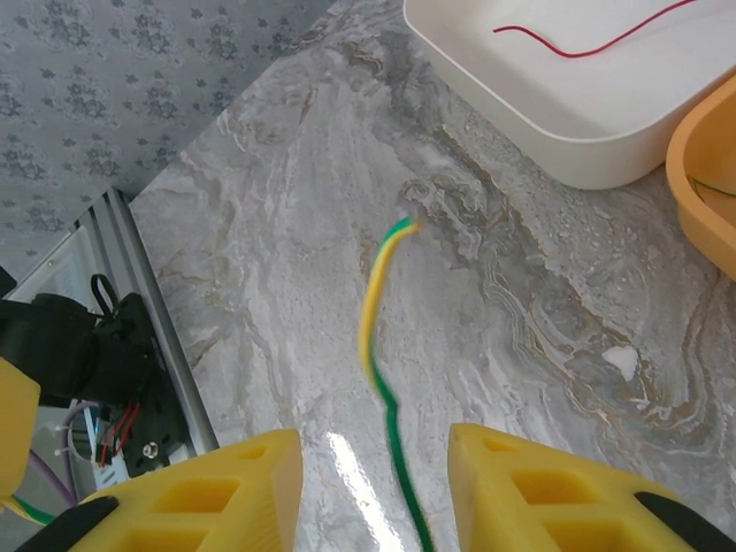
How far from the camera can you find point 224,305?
1.477 feet

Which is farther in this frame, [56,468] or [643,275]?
[56,468]

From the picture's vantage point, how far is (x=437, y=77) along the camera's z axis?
0.44 m

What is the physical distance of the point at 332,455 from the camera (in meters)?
0.34

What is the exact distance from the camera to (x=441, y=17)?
0.41 meters

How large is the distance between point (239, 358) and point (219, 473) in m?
0.36

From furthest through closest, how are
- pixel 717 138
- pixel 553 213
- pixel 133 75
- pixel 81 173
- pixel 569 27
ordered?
pixel 81 173 > pixel 133 75 > pixel 569 27 > pixel 553 213 > pixel 717 138

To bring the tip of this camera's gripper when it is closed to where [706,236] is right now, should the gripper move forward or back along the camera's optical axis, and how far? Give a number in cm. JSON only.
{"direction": "forward", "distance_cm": 14.3}

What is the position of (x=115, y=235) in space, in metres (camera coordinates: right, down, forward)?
(-0.330, -0.054, 0.579)

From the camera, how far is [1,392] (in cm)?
11.5

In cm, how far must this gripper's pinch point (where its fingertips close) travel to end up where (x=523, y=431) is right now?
23.0

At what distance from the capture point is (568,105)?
0.36 metres

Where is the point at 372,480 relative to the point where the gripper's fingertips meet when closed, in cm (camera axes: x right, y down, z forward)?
(0.1, 11.1, 22.9)

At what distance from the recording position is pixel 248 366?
409mm

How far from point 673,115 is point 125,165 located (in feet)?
2.11

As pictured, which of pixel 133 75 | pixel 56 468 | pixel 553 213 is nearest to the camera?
pixel 553 213

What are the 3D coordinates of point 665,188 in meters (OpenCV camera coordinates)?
(0.204, -0.061, 0.307)

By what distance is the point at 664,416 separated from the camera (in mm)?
261

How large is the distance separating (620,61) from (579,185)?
0.403ft

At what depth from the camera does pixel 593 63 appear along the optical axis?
363mm

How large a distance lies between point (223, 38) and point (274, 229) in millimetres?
308

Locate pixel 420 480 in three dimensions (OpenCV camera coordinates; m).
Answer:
(0.035, 0.140, 0.307)

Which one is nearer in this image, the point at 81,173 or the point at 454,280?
the point at 454,280

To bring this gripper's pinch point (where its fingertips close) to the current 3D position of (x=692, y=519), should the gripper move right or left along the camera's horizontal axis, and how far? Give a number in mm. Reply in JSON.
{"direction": "right", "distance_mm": 41}

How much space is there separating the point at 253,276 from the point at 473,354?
23.4 centimetres

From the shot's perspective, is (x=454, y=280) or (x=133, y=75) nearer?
(x=454, y=280)

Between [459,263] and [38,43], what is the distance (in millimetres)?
518
